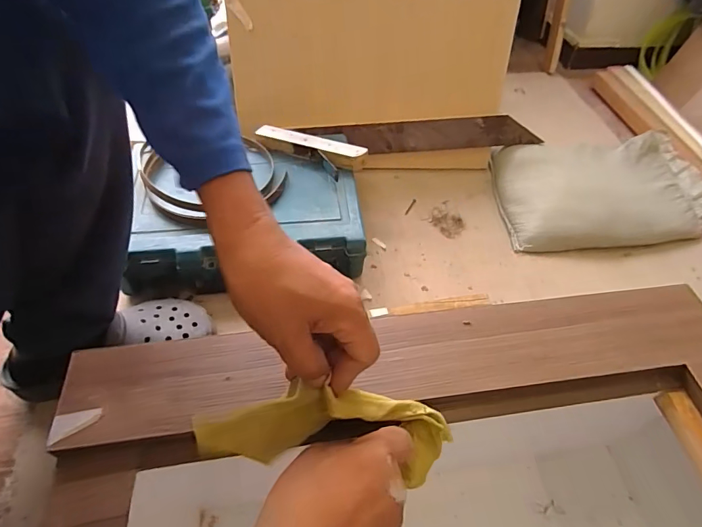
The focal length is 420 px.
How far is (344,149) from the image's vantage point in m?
0.769

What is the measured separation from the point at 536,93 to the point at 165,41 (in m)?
1.162

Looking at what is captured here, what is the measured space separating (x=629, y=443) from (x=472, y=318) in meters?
0.331

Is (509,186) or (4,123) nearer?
(4,123)

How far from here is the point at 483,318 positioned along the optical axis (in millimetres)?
416

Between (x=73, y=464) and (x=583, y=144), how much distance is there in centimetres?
106.8

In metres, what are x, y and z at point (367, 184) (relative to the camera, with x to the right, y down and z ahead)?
(0.037, -0.173, 0.918)

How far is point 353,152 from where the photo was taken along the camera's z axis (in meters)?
0.767

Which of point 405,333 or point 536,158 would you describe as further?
point 536,158

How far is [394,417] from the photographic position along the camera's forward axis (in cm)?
34.2

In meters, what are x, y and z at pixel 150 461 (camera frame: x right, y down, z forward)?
(-0.164, 0.161, 0.346)

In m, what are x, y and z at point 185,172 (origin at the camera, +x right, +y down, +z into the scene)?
(-0.115, -0.063, 0.291)

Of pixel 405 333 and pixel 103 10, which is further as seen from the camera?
pixel 405 333

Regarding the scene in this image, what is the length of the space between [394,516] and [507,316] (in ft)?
0.725

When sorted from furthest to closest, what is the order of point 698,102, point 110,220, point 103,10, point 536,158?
point 698,102 > point 536,158 > point 110,220 > point 103,10

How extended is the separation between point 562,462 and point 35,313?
0.678 metres

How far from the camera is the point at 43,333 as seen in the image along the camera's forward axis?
0.524 meters

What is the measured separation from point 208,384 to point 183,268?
335mm

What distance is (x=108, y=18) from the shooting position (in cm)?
25.6

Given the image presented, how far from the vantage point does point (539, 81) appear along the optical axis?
1.217 m

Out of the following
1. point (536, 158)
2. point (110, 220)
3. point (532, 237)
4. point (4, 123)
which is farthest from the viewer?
point (536, 158)

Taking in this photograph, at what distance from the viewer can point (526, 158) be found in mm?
876

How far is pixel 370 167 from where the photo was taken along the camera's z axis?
0.930 m
